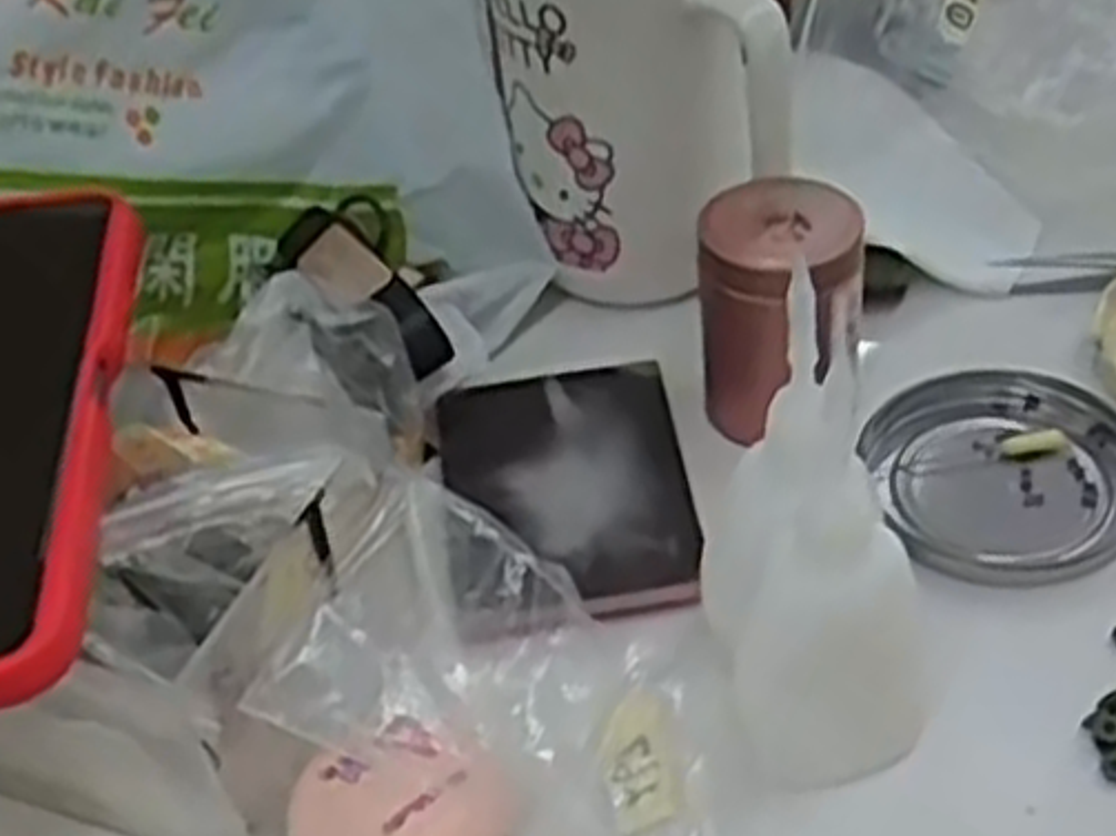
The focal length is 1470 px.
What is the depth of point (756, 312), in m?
0.394
